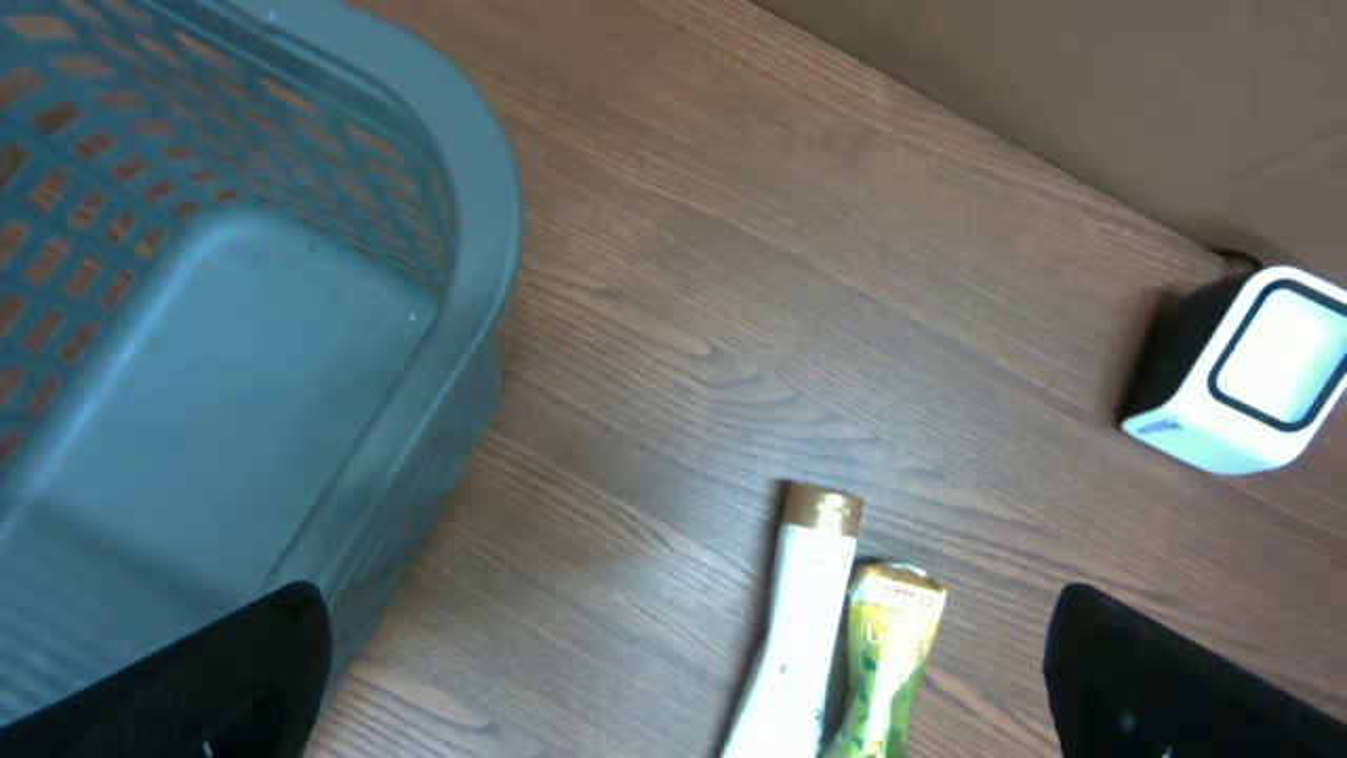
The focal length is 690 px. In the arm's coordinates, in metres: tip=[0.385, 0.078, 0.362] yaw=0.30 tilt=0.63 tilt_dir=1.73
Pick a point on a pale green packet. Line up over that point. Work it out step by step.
Pale green packet: at (895, 603)
Going straight down, the gripper lands at: (618, 523)
Error right in the picture ≈ 0.170 m
Error up in the picture ≈ -0.046 m
Picture right, in the arm's axes = (cos(yaw), sin(yaw)) = (cos(0.30), sin(0.30)) = (0.955, 0.296)
Picture up, in the arm's axes = (-sin(yaw), cos(yaw)) = (-0.296, 0.955)
Move = error right × picture right + error up × picture up = 0.170 × (0.955, 0.296) + (-0.046) × (-0.296, 0.955) = (0.176, 0.006) m
Target = tip + move = (0.385, 0.078) + (0.176, 0.006) = (0.561, 0.084) m
Distance to move = √(0.176² + 0.006²) = 0.176 m
Lined up to begin with (within 0.02 m)? 0.176 ≥ 0.02, so no
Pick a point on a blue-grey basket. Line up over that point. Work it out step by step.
Blue-grey basket: at (207, 112)
Going straight down, the gripper lands at: (618, 523)
Error right in the picture ≈ -0.196 m
Error up in the picture ≈ 0.191 m
Picture right, in the arm's axes = (cos(yaw), sin(yaw)) = (cos(0.30), sin(0.30)) = (0.955, 0.296)
Picture up, in the arm's axes = (-sin(yaw), cos(yaw)) = (-0.296, 0.955)
Move = error right × picture right + error up × picture up = -0.196 × (0.955, 0.296) + 0.191 × (-0.296, 0.955) = (-0.244, 0.124) m
Target = tip + move = (0.385, 0.078) + (-0.244, 0.124) = (0.141, 0.202) m
Distance to move = √((-0.244)² + 0.124²) = 0.274 m
Lined up to begin with (within 0.02 m)? 0.274 ≥ 0.02, so no
